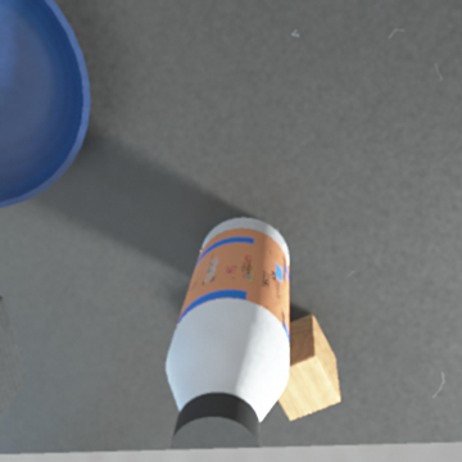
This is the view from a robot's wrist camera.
what depth is the bottle at
In centimetres, please. Answer: 23.1
Ignoring left-right and up-down, how far ahead of the fingers along the approach axis is the block in centimetres? Answer: 15.3
Along the line the hand is pointing, how far ahead of the fingertips does pixel (374, 63) lie in centimetres? Answer: 20.3
What left-right and up-down translation of the end effector aligns it with the block, leaving depth alone in centimetres? Answer: right: 1.1, then down: 13.1
which direction should the robot hand go, and how much, to face the bottle straight on
In centimetres, please. Answer: left: 1.9, then down: 6.1
